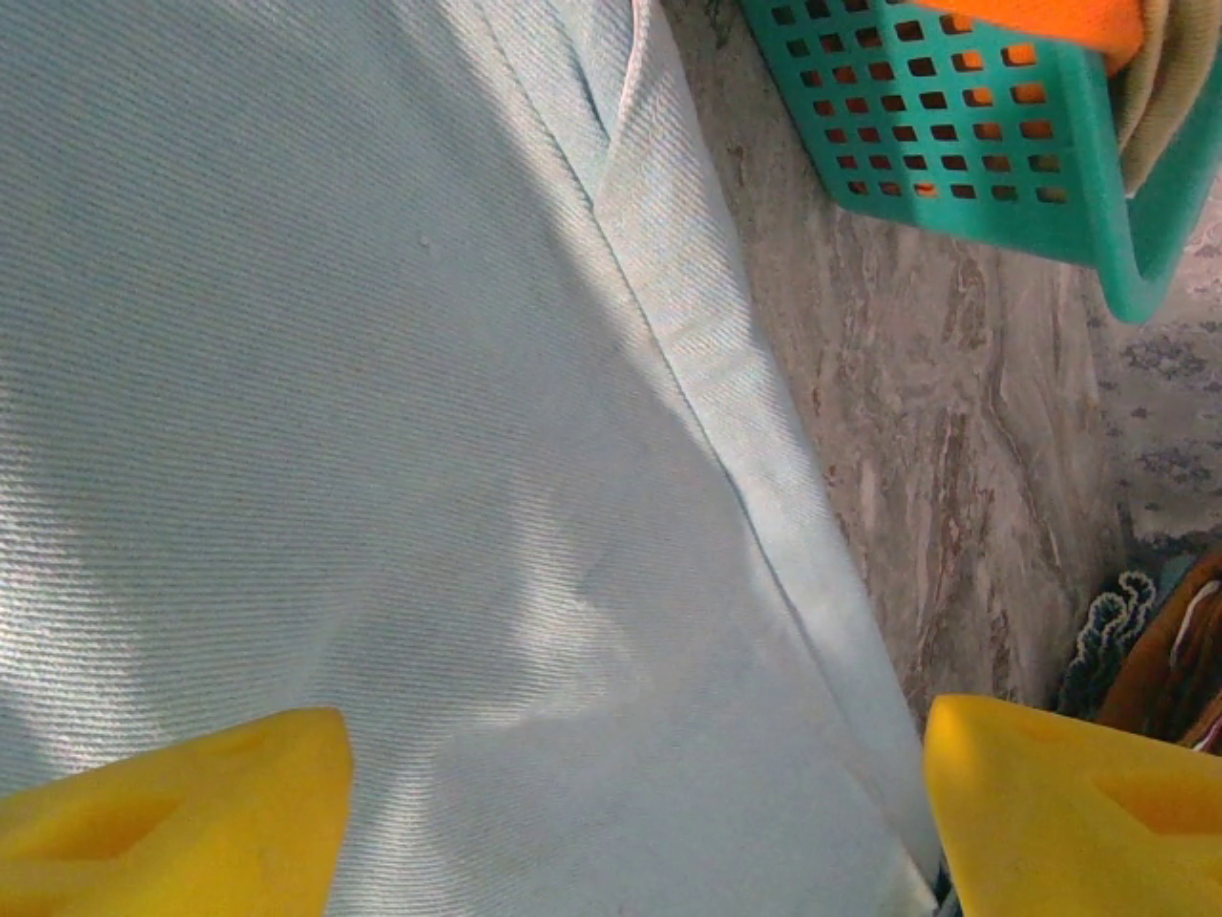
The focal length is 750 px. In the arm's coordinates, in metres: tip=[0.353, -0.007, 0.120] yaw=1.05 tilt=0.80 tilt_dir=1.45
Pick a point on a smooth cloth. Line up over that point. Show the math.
Smooth cloth: pixel (382, 383)
Spot straight below the gripper: (373, 595)
Offset right in the picture ≈ 0.004 m
Offset up in the picture ≈ 0.041 m
Picture right, in the arm's axes = (cos(yaw), sin(yaw)) = (cos(1.05), sin(1.05)) = (0.498, 0.867)
Picture up, in the arm's axes = (-sin(yaw), cos(yaw)) = (-0.867, 0.498)
Move = offset right × picture right + offset up × picture up = 0.004 × (0.498, 0.867) + 0.041 × (-0.867, 0.498) = (-0.034, 0.024) m
Target = tip + move = (0.353, -0.007) + (-0.034, 0.024) = (0.319, 0.017) m
Distance to move = √((-0.034)² + 0.024²) = 0.042 m
Already lined up (within 0.02 m)? 0.042 ≥ 0.02, so no
